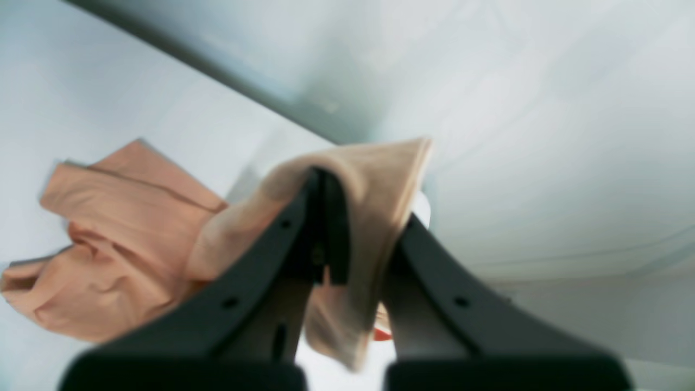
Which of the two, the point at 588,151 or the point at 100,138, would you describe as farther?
the point at 588,151

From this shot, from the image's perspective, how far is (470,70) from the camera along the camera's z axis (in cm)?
53.4

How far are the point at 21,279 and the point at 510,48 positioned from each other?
0.744 metres

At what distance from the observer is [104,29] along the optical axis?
1.543 ft

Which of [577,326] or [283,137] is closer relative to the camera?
[283,137]

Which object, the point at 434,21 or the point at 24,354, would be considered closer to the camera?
the point at 24,354

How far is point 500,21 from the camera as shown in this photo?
0.454m

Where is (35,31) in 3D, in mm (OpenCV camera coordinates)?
(-455, -240, 422)

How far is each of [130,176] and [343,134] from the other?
47.1 centimetres

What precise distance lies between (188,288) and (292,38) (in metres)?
0.462

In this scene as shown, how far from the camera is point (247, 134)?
53.9 centimetres

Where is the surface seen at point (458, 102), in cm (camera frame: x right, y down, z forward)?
(22.3, -18.9, 60.3)

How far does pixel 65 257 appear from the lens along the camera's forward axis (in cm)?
36.2

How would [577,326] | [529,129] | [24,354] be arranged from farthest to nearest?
[577,326], [529,129], [24,354]

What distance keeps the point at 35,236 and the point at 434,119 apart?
68.2cm

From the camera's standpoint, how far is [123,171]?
0.423m

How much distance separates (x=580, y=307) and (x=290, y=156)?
1.411m

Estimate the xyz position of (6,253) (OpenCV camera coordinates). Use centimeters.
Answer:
(-39.9, 6.7, 33.9)

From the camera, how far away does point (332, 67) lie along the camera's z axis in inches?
23.31

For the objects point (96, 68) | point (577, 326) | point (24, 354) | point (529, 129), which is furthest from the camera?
point (577, 326)

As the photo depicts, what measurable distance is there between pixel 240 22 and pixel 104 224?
409mm

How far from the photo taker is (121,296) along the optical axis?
1.249 feet

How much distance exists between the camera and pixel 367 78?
599mm
